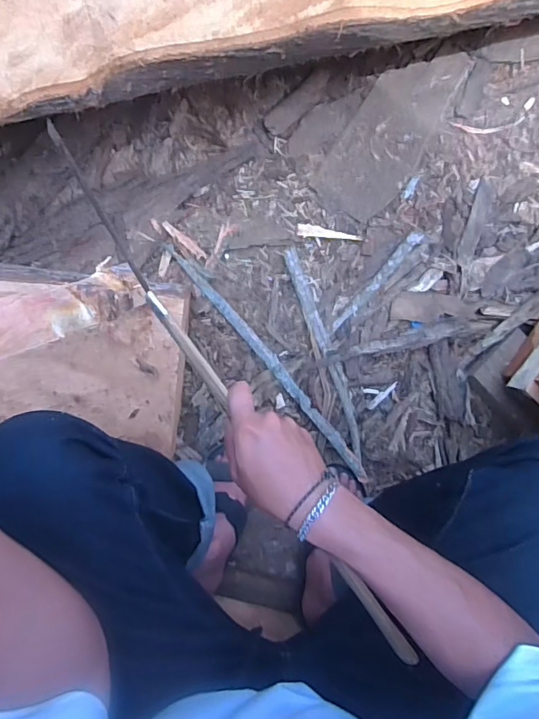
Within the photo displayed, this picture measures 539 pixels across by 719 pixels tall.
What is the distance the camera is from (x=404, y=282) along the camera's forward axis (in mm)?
937

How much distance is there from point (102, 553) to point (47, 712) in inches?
4.21

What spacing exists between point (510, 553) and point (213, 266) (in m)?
0.664

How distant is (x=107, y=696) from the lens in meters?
0.367

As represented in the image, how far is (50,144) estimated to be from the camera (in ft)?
2.842

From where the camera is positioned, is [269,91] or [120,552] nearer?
[120,552]

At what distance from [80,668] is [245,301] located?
0.675m

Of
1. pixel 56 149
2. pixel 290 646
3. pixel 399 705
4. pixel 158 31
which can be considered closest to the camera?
pixel 399 705

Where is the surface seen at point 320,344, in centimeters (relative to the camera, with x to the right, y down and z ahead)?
(9.6, -2.8, 93.5)

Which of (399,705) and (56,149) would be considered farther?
(56,149)

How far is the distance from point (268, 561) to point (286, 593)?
64 mm

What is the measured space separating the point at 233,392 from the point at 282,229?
0.532 meters

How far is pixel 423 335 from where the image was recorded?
92.0 cm

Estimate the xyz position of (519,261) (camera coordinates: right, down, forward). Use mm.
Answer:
(466, -183, 924)

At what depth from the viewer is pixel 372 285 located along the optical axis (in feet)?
3.048

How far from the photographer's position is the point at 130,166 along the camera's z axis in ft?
2.958

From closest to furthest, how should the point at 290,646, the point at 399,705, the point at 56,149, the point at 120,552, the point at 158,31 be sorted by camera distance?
the point at 120,552
the point at 399,705
the point at 290,646
the point at 158,31
the point at 56,149

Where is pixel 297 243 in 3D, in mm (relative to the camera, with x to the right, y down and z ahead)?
(51, -214, 921)

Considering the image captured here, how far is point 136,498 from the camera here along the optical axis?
1.420 feet

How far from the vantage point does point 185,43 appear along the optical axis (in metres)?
0.641

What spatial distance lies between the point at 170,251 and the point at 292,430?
548 mm

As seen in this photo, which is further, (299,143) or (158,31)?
(299,143)

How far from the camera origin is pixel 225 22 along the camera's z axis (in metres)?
0.640
